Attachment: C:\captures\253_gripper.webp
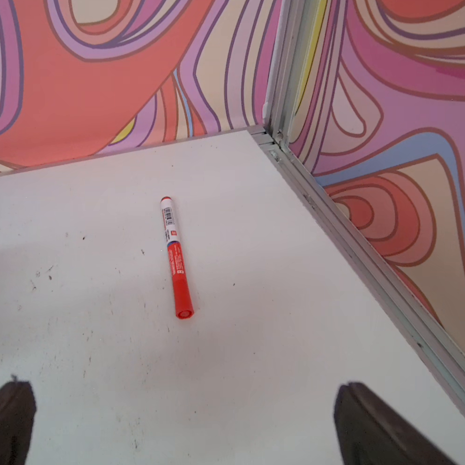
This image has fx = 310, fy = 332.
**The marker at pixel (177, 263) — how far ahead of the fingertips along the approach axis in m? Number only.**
0.204

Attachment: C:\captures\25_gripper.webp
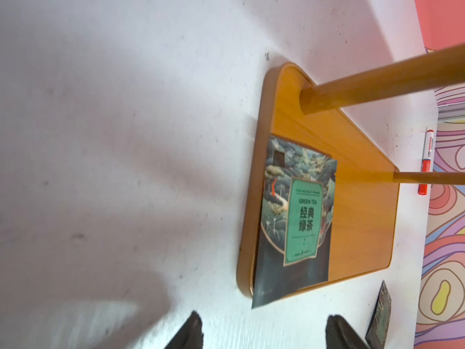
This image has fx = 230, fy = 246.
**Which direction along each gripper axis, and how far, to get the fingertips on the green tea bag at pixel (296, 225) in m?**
0.020 to the right, 0.010 up, 0.059 forward

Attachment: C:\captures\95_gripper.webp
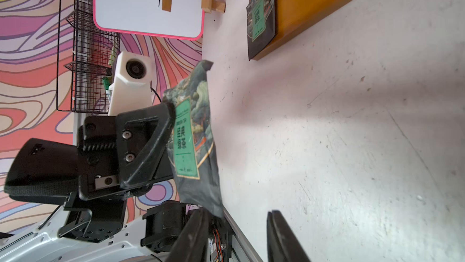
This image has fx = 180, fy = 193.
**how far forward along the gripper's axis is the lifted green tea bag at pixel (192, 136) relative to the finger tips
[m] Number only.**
0.039

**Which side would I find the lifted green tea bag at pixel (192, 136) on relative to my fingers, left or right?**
left

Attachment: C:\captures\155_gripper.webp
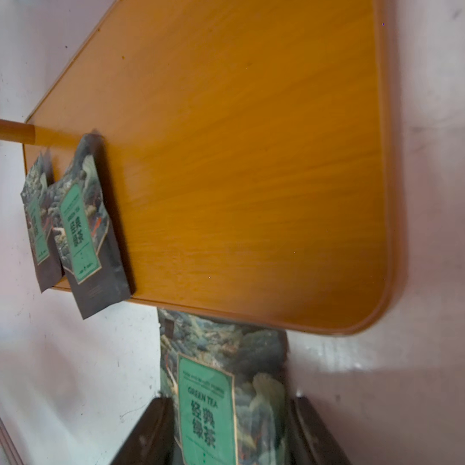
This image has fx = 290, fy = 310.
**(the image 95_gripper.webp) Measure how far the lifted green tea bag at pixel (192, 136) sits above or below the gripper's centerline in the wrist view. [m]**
0.025 up

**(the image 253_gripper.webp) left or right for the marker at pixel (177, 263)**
left

